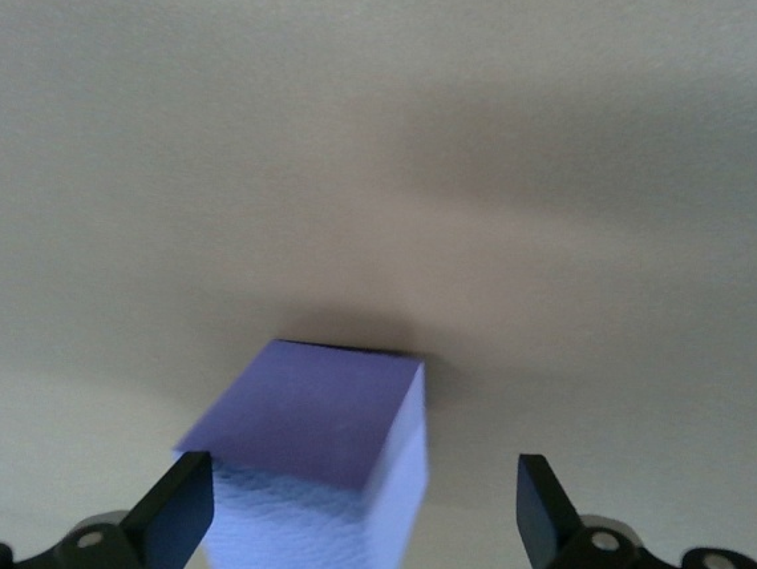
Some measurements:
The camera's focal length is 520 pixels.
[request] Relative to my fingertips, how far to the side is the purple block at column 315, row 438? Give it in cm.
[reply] 1.4 left
